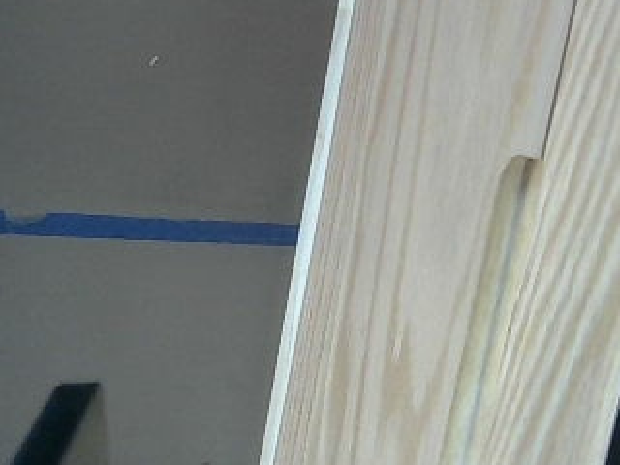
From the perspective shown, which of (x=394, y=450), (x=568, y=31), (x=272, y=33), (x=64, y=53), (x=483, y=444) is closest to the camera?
(x=568, y=31)

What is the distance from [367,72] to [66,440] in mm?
253

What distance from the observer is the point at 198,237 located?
38.7cm

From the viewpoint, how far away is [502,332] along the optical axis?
25.4 cm

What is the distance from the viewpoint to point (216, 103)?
14.81 inches

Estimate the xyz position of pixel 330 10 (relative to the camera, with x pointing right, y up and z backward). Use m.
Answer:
(0.009, 0.095, -0.385)

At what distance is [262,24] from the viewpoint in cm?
37.5

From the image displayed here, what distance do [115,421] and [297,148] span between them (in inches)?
5.57

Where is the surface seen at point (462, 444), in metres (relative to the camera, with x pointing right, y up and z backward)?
(0.044, -0.062, -0.267)

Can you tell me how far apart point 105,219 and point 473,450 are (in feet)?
0.599

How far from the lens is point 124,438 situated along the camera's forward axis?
397 mm

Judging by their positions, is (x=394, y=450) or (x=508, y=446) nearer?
(x=508, y=446)

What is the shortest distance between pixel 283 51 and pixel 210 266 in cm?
9.8

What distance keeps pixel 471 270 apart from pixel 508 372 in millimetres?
36

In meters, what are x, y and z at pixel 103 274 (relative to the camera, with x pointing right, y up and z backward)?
(-0.085, -0.017, -0.377)

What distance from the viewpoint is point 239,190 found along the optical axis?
0.389 meters

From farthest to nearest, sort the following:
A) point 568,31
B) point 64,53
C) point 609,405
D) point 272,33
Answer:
1. point 272,33
2. point 64,53
3. point 568,31
4. point 609,405

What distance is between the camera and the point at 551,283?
0.771 ft

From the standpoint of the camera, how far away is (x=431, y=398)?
0.941ft

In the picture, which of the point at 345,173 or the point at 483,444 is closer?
the point at 483,444

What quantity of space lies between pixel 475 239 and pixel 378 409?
0.082 m

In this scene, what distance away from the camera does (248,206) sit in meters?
0.392
